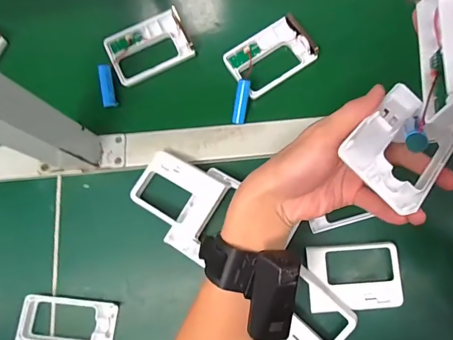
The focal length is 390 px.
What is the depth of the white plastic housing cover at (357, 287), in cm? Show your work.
Edges: (309, 286), (401, 280)
Physical span ≈ 9.3 cm
Span in pixels = √((401 - 309)² + (286 - 280)²) = 92 px
Distance = focal length × physical span / span in pixels = 390 × 9.3 / 92 = 39.4 cm
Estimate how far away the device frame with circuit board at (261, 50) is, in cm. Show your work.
Edges: (235, 79), (306, 33)
Physical span ≈ 10.1 cm
Span in pixels = √((306 - 235)² + (79 - 33)²) = 85 px
Distance = focal length × physical span / span in pixels = 390 × 10.1 / 85 = 46.3 cm
